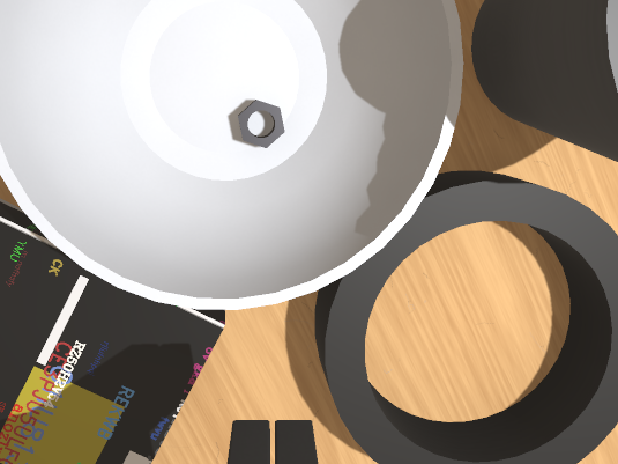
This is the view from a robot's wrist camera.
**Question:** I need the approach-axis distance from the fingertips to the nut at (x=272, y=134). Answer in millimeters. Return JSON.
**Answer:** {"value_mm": 79}

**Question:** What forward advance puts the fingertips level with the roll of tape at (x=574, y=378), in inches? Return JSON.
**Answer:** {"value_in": 2.5}

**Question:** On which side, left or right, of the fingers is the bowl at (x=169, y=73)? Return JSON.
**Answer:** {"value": "left"}

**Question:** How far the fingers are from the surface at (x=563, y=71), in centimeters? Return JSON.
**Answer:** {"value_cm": 10.0}

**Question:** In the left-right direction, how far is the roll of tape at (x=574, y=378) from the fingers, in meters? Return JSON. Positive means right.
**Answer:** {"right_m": 0.098}

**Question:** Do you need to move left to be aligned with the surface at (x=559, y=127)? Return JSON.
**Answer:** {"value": false}

